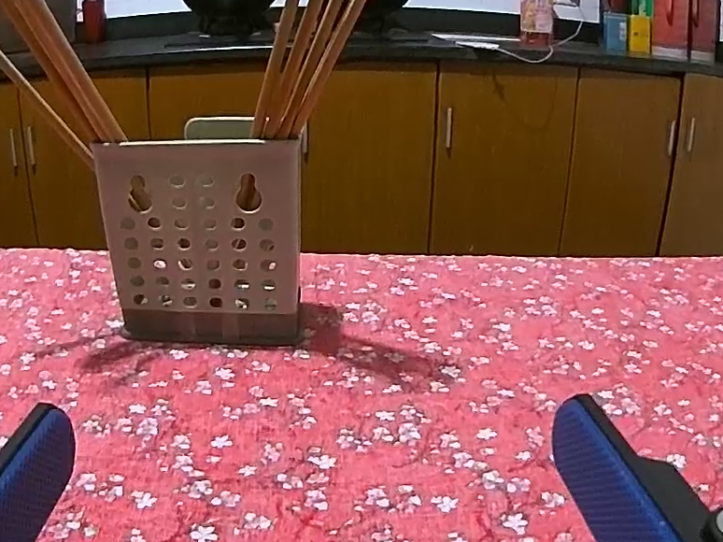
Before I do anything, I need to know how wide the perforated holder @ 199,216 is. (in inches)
5.2 inches

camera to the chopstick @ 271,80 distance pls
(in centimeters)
32.4 centimeters

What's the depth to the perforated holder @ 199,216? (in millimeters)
363 millimeters

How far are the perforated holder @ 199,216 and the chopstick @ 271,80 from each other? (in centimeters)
9.9 centimeters

